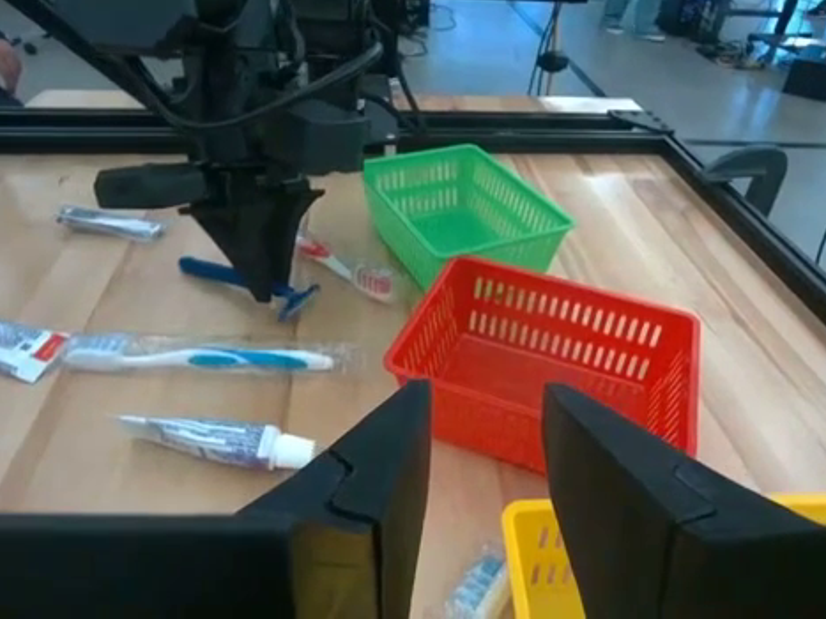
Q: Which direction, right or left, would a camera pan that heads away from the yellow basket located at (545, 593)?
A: Left.
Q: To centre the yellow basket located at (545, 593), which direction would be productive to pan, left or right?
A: Right.
